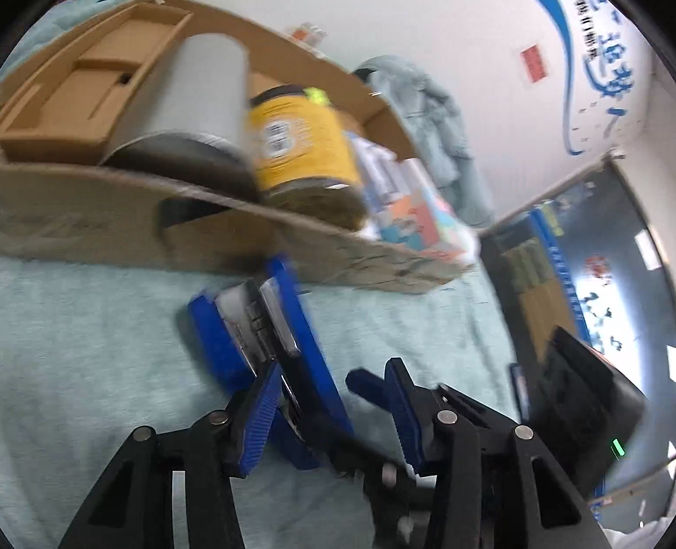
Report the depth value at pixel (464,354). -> About 34.6 cm.
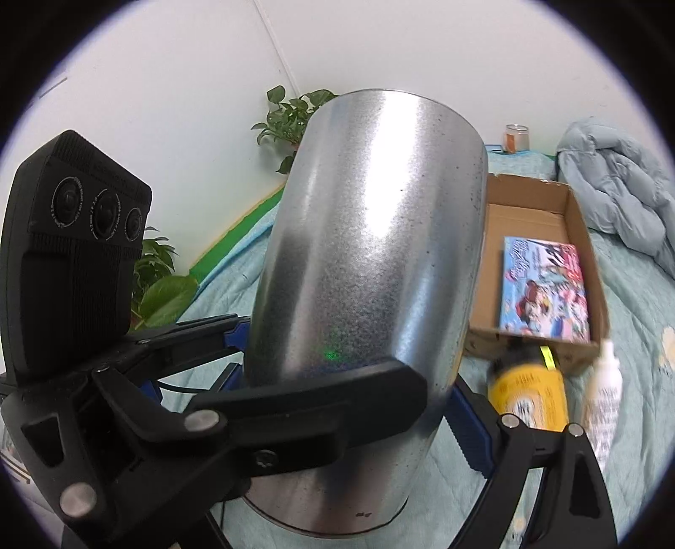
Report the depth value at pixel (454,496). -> About 16.7 cm.
